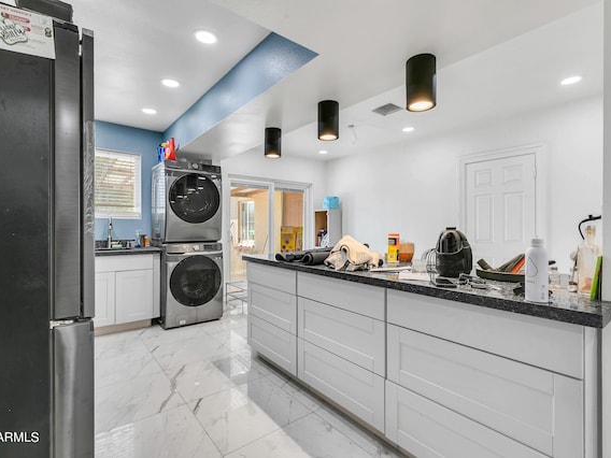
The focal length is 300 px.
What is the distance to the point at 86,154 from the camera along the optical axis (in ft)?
3.01

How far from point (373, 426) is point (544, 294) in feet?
3.81

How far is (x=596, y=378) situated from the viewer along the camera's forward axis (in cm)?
104

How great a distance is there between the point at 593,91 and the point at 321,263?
323cm

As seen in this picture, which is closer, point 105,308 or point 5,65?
point 5,65

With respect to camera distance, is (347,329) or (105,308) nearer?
(347,329)

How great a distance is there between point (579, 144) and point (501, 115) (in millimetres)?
839

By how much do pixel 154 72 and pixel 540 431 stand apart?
3413 mm

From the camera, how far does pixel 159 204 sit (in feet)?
12.5

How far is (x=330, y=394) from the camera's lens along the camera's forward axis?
1.99 m

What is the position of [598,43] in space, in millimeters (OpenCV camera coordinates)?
(2078, -1315, 2155)

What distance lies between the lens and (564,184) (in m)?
3.28

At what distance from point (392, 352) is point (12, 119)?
5.73 feet

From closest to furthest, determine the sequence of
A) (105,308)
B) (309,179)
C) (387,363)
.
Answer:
(387,363) → (105,308) → (309,179)

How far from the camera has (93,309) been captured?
36.4 inches

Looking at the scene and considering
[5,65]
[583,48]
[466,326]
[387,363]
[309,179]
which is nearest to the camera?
[5,65]

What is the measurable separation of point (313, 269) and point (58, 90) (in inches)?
62.6

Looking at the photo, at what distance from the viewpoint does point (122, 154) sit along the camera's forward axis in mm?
4075

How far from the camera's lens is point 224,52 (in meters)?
2.36

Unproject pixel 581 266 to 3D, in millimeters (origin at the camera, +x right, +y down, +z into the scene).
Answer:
(1219, 165, 1343)

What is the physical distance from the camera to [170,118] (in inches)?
149

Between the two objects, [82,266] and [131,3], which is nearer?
[82,266]

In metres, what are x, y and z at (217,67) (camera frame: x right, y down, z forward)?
(-0.74, -1.37, 2.58)
